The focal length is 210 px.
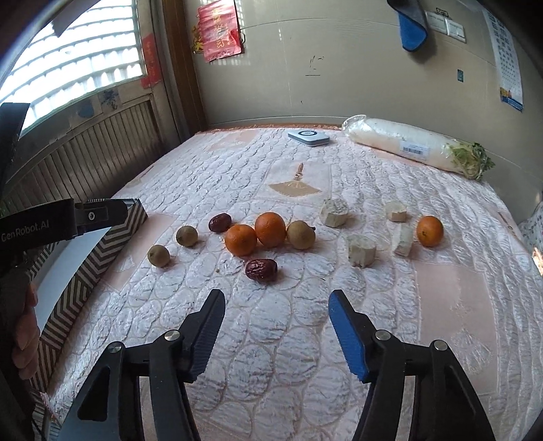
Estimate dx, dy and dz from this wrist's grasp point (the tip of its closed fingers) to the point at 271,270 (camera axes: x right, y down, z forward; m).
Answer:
(-0.002, -0.011, 0.047)

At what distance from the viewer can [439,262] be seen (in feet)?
0.544

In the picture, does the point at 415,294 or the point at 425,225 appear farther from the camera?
the point at 425,225

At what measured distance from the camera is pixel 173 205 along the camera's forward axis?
29.8cm

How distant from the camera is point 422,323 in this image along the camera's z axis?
12.9cm

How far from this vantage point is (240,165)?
0.364 meters

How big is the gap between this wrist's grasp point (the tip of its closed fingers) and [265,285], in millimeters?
51

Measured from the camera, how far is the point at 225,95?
26.45 inches

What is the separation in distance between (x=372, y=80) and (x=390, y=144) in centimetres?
40.7

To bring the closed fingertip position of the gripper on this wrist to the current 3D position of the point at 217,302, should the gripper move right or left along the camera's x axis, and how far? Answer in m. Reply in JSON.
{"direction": "left", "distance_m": 0.031}

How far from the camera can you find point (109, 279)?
20.2cm

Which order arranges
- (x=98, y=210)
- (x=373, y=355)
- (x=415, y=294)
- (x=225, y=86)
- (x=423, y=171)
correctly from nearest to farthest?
1. (x=373, y=355)
2. (x=98, y=210)
3. (x=415, y=294)
4. (x=423, y=171)
5. (x=225, y=86)

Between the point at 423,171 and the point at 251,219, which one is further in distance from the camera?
the point at 423,171

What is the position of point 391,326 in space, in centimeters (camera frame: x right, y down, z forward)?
(9.2, 6.7, 13.5)

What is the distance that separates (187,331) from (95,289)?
0.224 meters

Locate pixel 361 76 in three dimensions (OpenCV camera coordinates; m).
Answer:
(0.300, -0.556, 0.497)

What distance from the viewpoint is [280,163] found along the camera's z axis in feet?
1.159

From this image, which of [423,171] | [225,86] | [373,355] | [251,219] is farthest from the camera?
[225,86]

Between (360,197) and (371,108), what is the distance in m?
0.566

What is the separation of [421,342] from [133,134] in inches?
31.76

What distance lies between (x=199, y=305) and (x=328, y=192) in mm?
212

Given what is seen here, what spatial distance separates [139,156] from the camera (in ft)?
1.819

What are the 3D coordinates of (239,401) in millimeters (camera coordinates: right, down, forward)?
(-23, 110, 111)

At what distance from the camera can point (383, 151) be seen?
0.359 m

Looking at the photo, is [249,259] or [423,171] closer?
[249,259]

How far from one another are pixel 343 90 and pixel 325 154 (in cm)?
42.9

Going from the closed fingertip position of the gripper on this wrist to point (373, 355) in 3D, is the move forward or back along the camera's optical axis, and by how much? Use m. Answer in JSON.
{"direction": "back", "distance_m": 0.063}
